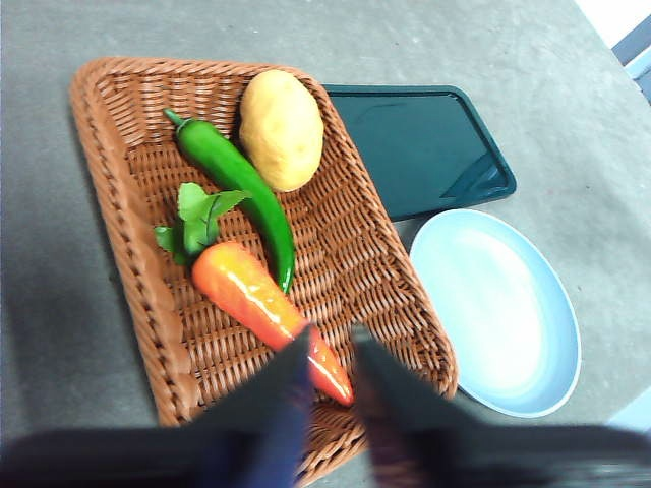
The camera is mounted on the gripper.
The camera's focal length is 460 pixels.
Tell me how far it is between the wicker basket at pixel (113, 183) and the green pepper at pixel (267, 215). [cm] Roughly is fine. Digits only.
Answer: 11
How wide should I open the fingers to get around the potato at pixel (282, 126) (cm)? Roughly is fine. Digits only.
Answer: 7
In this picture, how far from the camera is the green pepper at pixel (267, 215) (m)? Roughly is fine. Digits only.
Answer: 0.34
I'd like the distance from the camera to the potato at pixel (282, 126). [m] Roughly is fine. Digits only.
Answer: 0.34
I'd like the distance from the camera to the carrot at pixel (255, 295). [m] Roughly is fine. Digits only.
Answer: 0.29
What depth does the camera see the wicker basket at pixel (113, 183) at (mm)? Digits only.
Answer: 269
